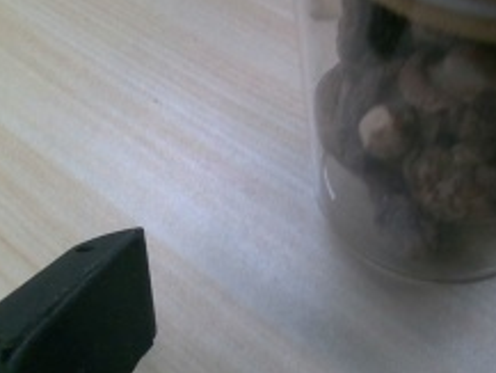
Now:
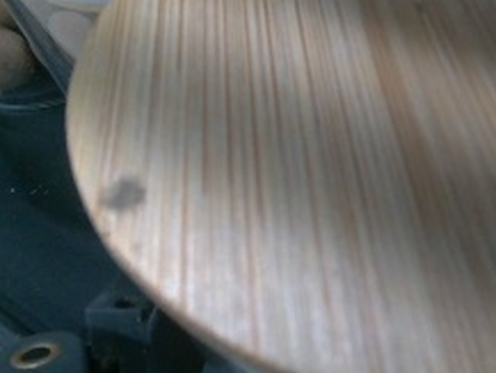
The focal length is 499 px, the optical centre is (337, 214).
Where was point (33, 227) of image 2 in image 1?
out of view
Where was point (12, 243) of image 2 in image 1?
out of view
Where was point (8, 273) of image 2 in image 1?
out of view
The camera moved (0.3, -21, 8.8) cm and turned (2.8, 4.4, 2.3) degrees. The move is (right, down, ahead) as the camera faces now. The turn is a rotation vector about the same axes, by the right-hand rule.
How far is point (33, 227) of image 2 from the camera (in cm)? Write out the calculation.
Same point in image 1: out of view, so can't triangulate
Estimated depth ~ 15.0 cm
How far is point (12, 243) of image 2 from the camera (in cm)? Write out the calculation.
Same point in image 1: out of view, so can't triangulate
Estimated depth ~ 14.7 cm
